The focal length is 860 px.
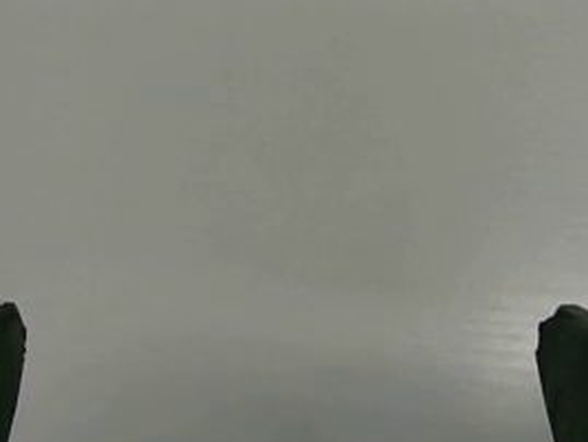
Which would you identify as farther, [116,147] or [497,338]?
[116,147]

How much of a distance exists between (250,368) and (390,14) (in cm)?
14.7

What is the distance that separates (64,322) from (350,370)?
0.12 meters

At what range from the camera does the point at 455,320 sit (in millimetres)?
305

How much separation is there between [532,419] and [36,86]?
0.807ft

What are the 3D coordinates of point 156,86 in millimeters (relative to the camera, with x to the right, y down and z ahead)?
(-58, -56, 359)

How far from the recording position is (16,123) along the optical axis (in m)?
0.38

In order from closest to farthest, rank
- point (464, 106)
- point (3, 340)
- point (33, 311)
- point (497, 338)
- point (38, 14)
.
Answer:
point (3, 340) → point (497, 338) → point (464, 106) → point (33, 311) → point (38, 14)

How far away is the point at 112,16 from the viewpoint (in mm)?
372

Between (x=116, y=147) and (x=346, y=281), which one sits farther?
(x=116, y=147)

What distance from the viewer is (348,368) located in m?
0.31

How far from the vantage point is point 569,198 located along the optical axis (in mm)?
302

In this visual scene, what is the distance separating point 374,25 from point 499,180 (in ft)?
0.26

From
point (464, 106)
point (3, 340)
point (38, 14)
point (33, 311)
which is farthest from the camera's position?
point (38, 14)

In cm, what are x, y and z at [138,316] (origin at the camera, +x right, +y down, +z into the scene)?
(-6.1, 3.7, 33.9)

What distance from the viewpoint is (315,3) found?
1.134 ft

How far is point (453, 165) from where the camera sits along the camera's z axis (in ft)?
1.04

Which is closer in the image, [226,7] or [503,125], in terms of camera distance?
[503,125]

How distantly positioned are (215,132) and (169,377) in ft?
0.32

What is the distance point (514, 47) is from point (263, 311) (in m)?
0.14

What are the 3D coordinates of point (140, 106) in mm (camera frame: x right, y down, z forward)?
(-64, -48, 359)

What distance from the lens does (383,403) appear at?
306 mm

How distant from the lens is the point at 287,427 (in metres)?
0.31
